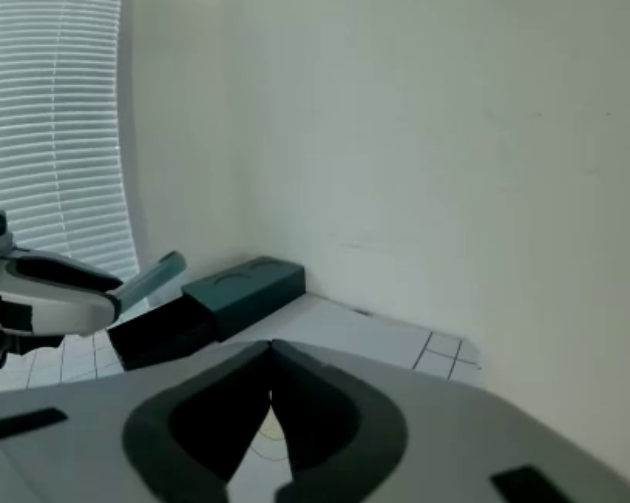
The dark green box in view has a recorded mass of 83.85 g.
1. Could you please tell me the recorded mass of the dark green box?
83.85 g
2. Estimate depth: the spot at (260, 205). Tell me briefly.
The depth is 567 millimeters.
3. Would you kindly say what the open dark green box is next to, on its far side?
The plain wall
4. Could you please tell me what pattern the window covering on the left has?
Horizontal slats
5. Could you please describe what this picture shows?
A robot gripper's dark fingers are in the foreground, with another robotic gripper holding a teal object near an open dark green box on a white surface, beside a pale wall and a window with blinds.
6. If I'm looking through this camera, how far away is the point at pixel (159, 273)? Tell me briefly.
That's 147 millimeters.
